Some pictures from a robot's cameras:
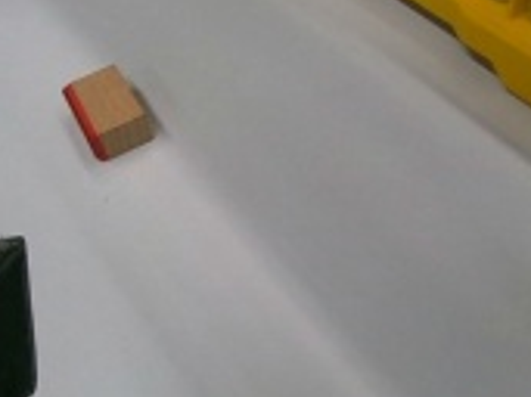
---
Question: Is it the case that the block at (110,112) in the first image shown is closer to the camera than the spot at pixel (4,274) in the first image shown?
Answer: No.

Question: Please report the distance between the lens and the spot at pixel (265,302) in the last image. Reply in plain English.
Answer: It's about 23.0 cm away.

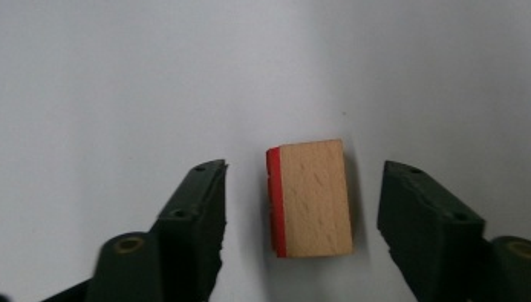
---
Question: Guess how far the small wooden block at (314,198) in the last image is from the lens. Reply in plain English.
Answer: Approximately 10.3 cm.

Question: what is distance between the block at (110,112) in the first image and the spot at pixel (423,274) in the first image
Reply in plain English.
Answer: I get 13.6 cm.

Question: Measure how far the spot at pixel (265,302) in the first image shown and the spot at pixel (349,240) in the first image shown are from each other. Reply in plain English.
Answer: About 3.8 cm apart.

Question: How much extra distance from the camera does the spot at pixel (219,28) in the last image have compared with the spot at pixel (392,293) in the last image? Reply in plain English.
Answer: The spot at pixel (219,28) in the last image is 3.0 cm farther back.

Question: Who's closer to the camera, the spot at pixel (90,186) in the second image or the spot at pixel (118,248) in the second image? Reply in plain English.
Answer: It looks like the spot at pixel (118,248) in the second image is nearer.

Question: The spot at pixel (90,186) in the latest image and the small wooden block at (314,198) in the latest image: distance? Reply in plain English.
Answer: Looks like 8.8 cm.

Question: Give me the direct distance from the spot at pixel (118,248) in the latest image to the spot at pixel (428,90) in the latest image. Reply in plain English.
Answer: Looks like 11.2 cm.

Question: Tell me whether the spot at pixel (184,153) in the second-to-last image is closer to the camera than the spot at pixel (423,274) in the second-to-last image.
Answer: No.

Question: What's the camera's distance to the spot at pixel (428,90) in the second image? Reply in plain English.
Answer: The camera is 12.0 cm from the spot at pixel (428,90) in the second image.

